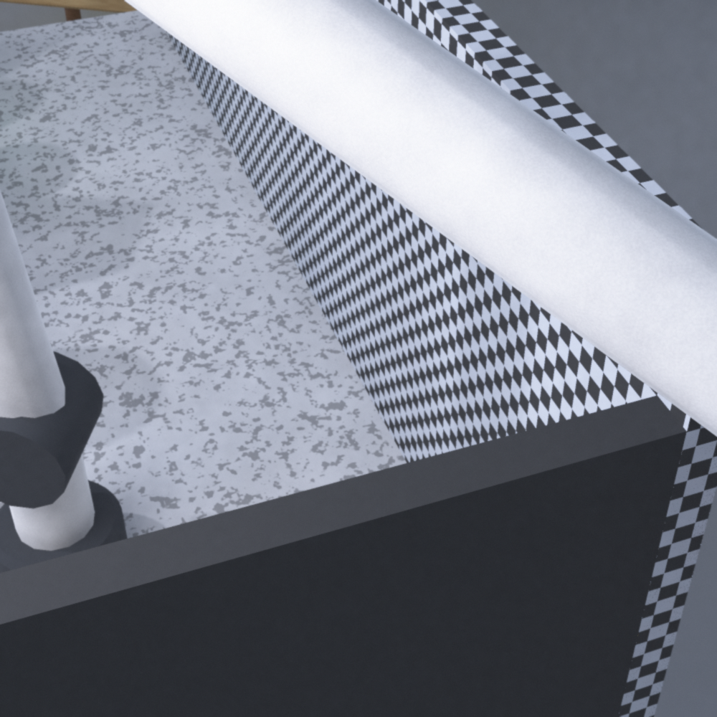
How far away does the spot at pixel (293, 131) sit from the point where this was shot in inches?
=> Around 33.4 inches
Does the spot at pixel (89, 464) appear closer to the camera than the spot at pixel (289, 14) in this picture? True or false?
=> False
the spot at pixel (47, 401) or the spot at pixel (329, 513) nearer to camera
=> The spot at pixel (329, 513)
